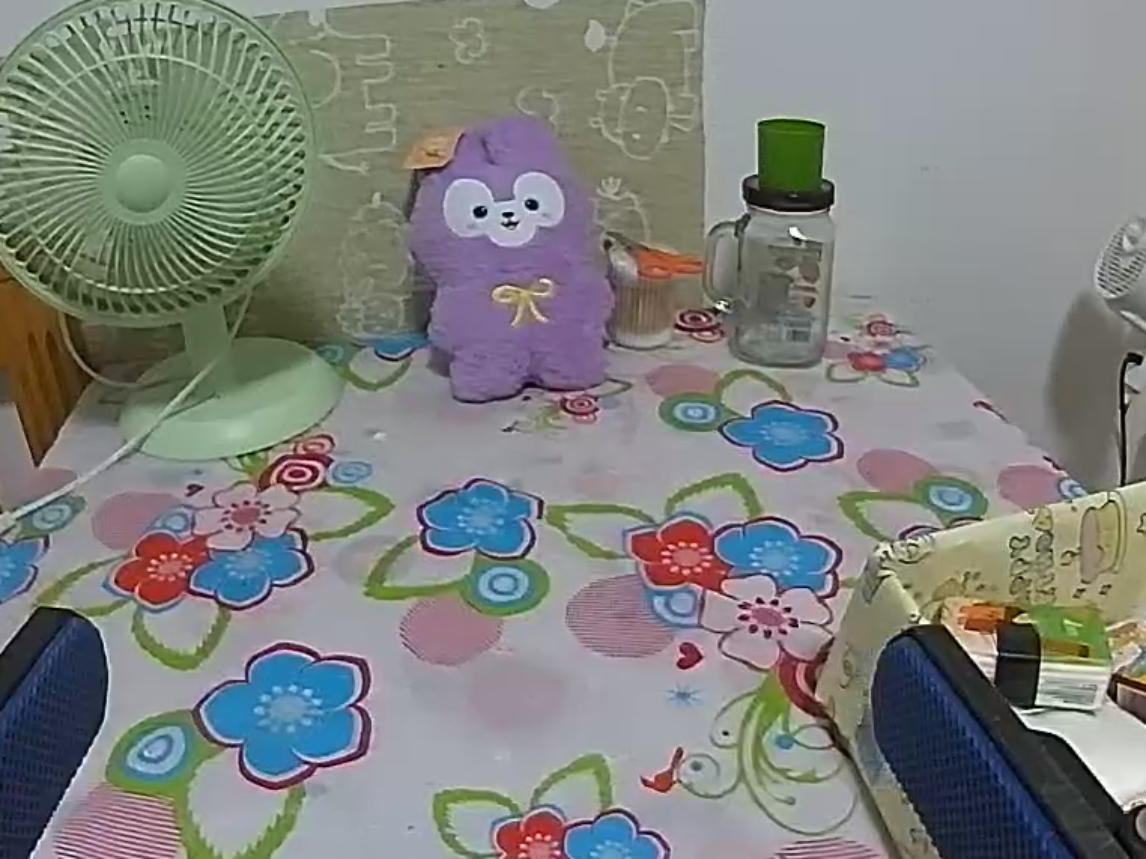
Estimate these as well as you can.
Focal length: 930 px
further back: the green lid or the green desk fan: The green lid.
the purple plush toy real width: 139 mm.
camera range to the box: 275 mm.
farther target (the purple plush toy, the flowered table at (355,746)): The purple plush toy.
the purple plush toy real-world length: 218 mm.
